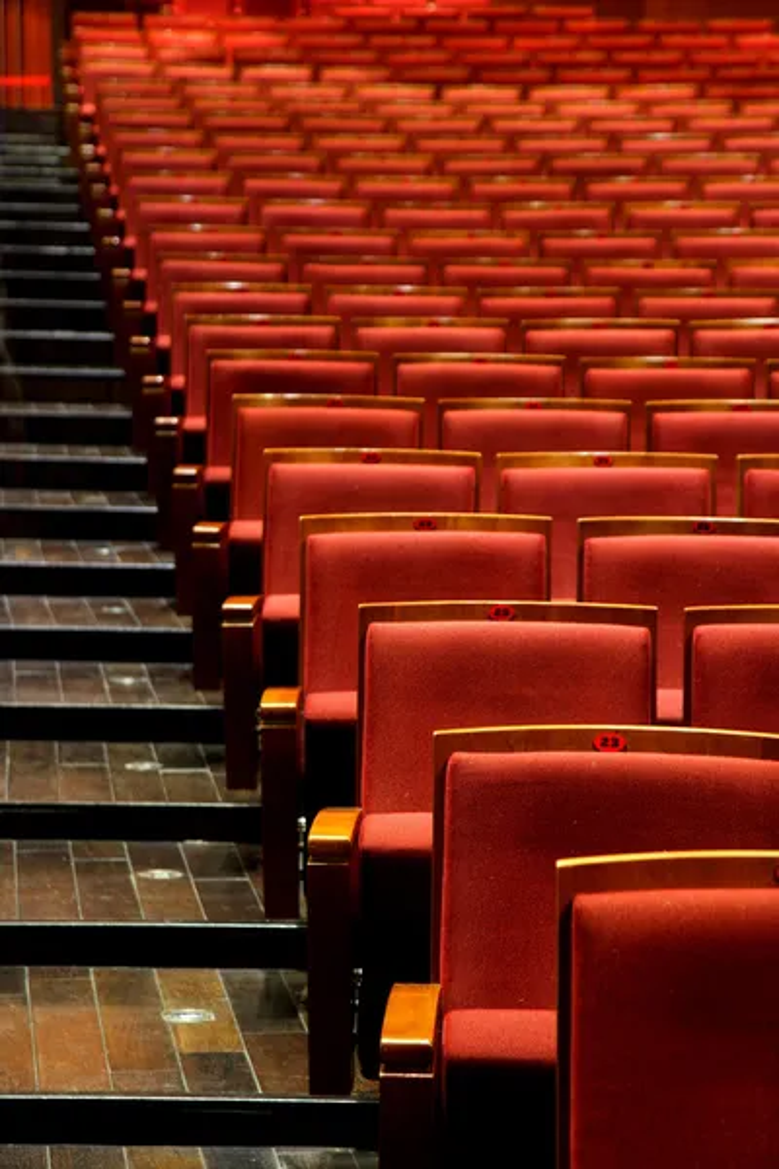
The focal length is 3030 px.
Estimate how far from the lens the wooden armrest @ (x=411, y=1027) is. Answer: Looks like 4.26 meters.
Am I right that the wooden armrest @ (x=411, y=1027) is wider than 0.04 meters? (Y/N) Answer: Y.
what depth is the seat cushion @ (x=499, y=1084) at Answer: Close to 4.35 meters.
